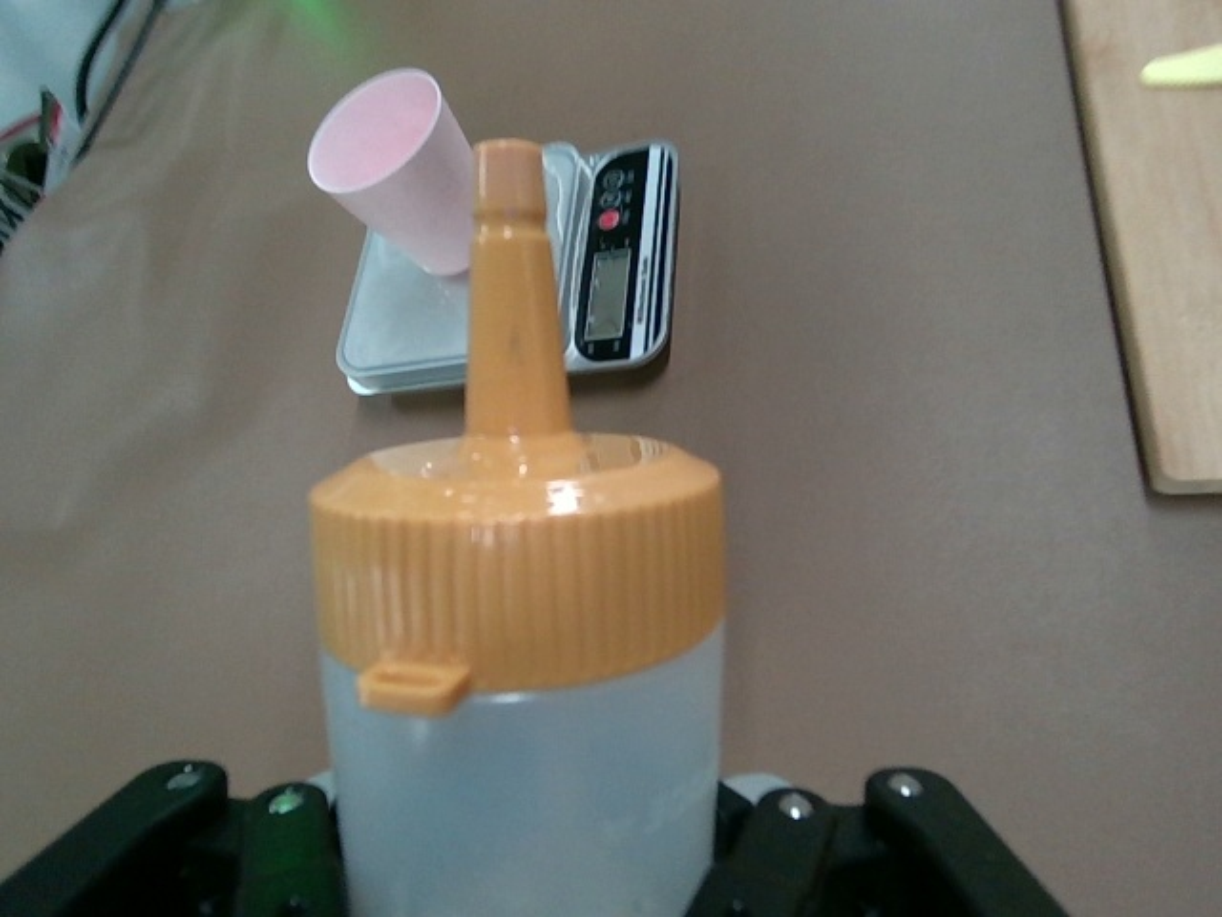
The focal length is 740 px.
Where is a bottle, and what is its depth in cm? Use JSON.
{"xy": [520, 574], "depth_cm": 8.1}
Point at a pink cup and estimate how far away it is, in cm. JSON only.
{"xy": [392, 132], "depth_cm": 37.3}
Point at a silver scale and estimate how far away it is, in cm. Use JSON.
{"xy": [613, 199], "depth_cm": 41.9}
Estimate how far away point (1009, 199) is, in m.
0.355
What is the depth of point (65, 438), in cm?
56.3
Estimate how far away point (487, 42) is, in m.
0.555
